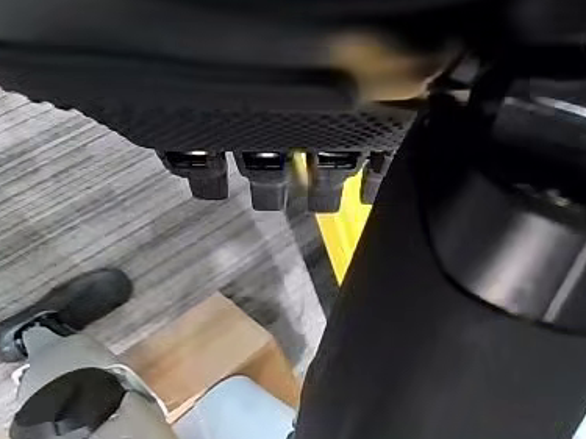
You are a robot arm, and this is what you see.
Can you tell if point (242, 422) is closer to the camera than point (214, 105)? -> no
Is point (57, 205) less than 40cm out from the lens? -> no
Distance, point (382, 328) to point (142, 331)? I need it in cm. -> approximately 63.1cm
In this photo, does point (142, 331) lie less than 90cm from the point the shot was taken from? -> yes
From this vantage point, how far off is point (382, 328)? I need it in cm. -> approximately 6.1cm
